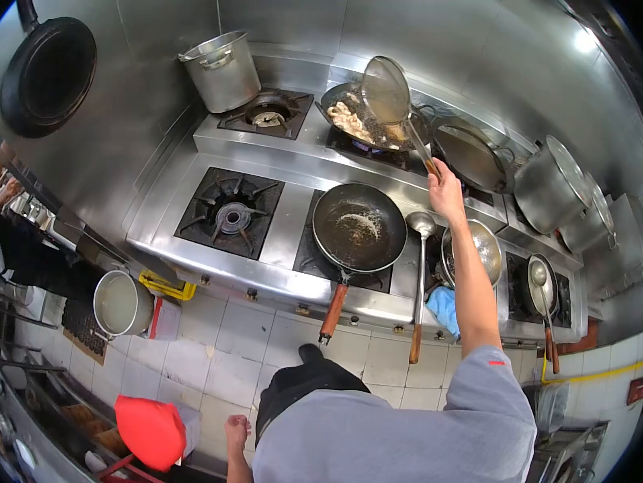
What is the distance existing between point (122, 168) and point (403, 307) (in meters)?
1.033

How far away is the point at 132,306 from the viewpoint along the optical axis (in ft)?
2.449

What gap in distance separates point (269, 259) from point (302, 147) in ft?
1.290

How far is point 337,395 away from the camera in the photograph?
0.434 meters

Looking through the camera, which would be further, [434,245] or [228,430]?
[434,245]

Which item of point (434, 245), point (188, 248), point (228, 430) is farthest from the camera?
point (434, 245)

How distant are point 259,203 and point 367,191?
357 mm

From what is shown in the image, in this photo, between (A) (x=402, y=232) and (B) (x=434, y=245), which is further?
(B) (x=434, y=245)

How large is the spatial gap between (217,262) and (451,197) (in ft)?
2.122

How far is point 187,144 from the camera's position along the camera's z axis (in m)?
0.832

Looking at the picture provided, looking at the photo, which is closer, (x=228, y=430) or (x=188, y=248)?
(x=228, y=430)

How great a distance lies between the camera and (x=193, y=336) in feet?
4.052

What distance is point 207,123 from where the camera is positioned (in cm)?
77.8

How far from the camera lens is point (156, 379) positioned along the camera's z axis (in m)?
1.053

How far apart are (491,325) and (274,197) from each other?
0.708 m

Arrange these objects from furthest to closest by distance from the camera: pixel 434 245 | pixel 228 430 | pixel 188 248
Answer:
pixel 434 245, pixel 188 248, pixel 228 430

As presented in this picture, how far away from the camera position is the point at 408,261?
0.780m

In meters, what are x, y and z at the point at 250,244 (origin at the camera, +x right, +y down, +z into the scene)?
(-0.212, 0.008, 0.712)

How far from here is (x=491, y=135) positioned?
0.786m

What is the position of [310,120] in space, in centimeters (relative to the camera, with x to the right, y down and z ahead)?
(-3.6, -44.2, 82.8)

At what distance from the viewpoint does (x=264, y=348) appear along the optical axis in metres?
1.287

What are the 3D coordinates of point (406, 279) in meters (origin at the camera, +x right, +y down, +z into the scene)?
(0.272, 0.121, 0.754)

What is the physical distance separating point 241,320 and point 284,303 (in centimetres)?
27.5
